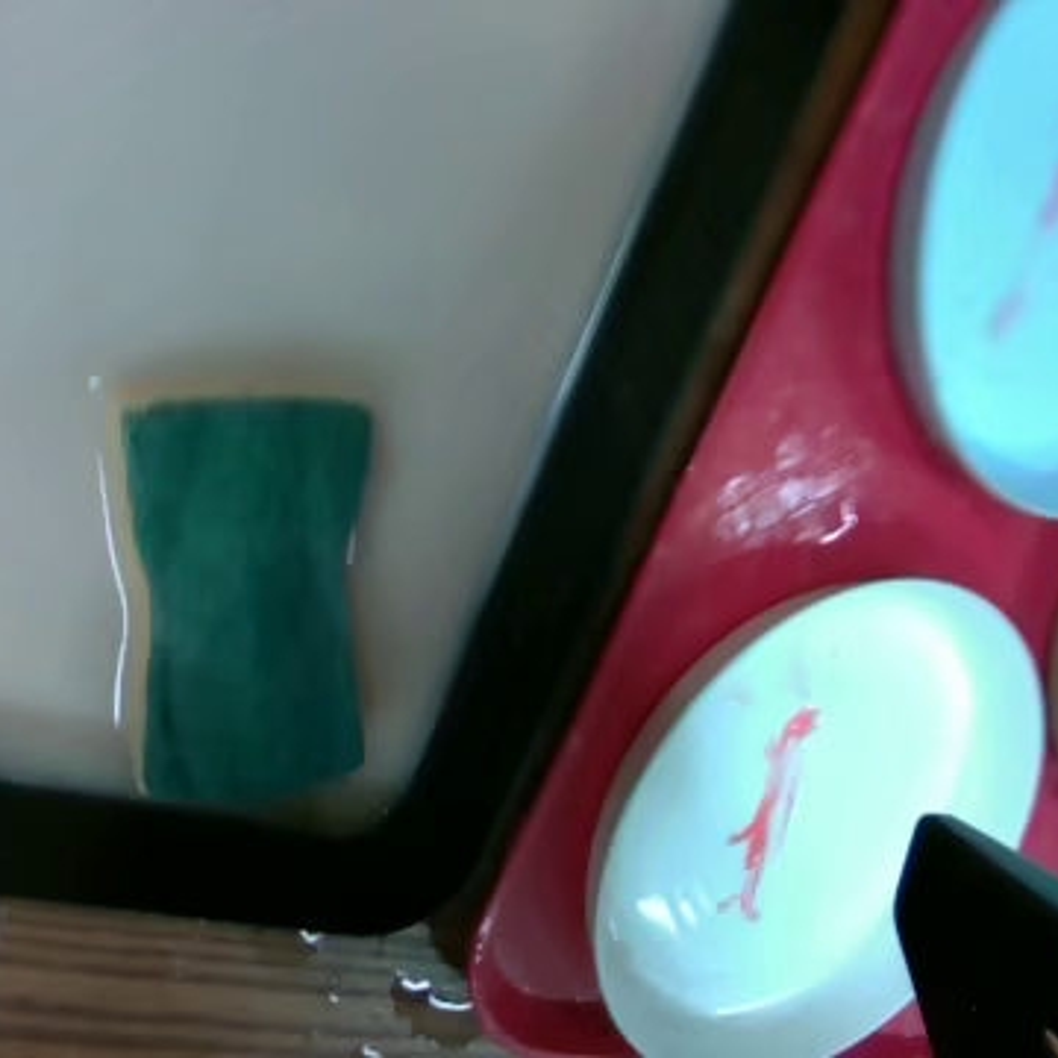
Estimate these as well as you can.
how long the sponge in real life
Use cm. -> 10.2
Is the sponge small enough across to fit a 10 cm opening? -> yes
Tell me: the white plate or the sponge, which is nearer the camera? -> sponge
